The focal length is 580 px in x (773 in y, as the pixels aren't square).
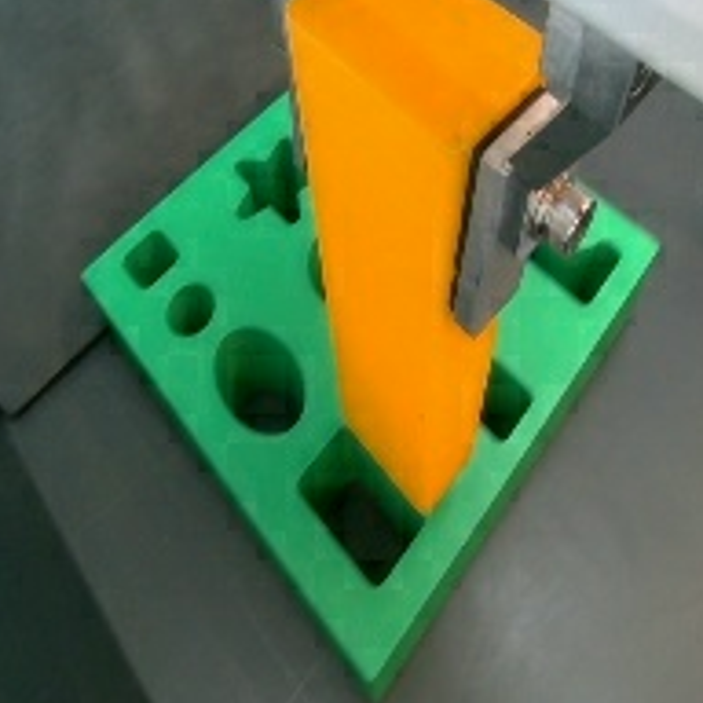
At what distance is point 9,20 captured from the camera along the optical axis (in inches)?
12.81

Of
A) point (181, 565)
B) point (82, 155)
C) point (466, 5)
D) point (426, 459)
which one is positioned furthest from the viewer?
point (82, 155)

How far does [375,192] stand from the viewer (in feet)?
0.438

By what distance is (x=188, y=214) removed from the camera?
0.340m

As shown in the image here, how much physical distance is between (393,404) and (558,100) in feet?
0.351

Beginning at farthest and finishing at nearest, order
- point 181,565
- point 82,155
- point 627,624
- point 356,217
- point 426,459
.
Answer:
point 82,155
point 181,565
point 627,624
point 426,459
point 356,217

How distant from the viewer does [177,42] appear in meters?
0.375

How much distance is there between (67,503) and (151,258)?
115 millimetres

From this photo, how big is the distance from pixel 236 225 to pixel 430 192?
0.770 ft

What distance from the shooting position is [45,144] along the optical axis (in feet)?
1.114

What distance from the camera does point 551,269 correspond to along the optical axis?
1.090ft

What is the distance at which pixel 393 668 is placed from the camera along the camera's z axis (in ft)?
0.836

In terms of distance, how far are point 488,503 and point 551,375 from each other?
0.201ft

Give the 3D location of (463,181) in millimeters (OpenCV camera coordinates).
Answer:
(22, -25, 113)

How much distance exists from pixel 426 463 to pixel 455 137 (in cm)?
11.4

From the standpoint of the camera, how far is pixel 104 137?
0.357m

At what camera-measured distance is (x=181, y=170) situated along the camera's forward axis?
38.6 centimetres

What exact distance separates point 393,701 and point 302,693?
1.71 inches

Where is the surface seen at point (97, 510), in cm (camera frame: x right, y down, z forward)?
(-14.0, 6.6, 32.0)

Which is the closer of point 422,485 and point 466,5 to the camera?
point 466,5

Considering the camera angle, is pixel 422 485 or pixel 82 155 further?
pixel 82 155

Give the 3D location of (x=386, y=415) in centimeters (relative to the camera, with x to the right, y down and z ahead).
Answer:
(1.3, 1.7, 20.7)
